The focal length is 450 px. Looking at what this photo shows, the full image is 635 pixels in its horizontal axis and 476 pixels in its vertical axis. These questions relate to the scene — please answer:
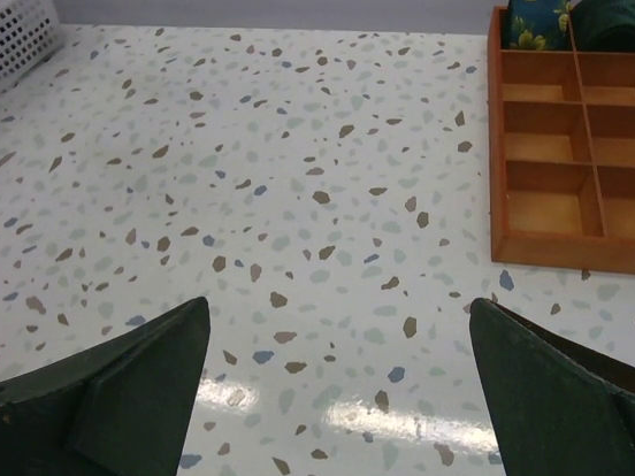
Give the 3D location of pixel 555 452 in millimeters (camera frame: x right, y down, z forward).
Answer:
(48, 43, 86)

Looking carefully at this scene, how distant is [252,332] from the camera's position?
425 mm

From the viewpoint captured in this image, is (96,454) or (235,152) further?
(235,152)

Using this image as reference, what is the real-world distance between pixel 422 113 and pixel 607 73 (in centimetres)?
21.7

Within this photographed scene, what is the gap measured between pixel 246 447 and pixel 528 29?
1.715 ft

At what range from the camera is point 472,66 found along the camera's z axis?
22.93 inches

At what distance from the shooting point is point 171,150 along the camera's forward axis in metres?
0.570

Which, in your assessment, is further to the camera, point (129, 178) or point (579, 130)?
point (129, 178)

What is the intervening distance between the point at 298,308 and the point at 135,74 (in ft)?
1.477

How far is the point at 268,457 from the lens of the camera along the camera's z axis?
1.194ft

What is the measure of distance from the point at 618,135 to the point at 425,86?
9.02 inches

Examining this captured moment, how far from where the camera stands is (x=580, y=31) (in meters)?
0.505

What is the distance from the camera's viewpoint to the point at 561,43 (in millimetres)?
505

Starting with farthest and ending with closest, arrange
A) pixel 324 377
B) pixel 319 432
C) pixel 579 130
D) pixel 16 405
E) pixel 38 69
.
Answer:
pixel 38 69 → pixel 579 130 → pixel 324 377 → pixel 319 432 → pixel 16 405

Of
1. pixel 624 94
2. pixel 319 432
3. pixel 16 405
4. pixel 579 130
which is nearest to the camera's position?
pixel 16 405

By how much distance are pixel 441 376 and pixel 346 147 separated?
0.926ft

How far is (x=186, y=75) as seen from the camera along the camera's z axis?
2.125 ft

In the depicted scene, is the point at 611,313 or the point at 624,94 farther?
the point at 624,94

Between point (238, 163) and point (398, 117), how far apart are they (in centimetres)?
20.0

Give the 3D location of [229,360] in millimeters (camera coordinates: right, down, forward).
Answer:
(-80, 112, 413)

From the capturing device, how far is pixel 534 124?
0.491m

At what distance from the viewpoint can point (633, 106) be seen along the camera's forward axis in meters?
0.449

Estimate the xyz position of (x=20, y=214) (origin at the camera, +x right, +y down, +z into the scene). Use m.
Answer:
(-0.348, -0.027, 0.546)
